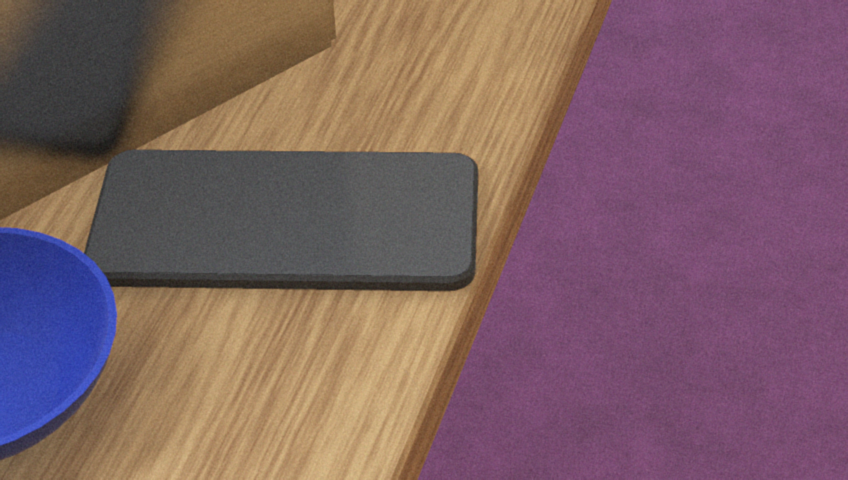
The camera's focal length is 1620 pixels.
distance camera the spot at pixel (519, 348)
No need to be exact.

166 cm

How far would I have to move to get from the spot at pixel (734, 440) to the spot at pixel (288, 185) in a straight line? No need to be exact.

98 cm

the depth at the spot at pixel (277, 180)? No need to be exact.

68 cm

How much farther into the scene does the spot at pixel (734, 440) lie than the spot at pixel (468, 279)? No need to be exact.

93 cm

